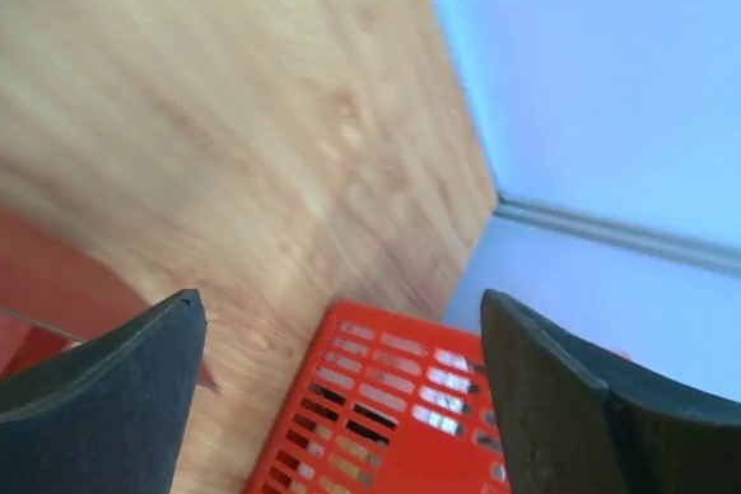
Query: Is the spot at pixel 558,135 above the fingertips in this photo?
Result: Yes.
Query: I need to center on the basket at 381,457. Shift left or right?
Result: Right, I think.
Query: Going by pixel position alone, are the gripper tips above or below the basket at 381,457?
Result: In the image, the gripper tips are above the basket at 381,457.
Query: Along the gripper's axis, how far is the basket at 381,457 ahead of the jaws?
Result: 5 centimeters from the fingertips.
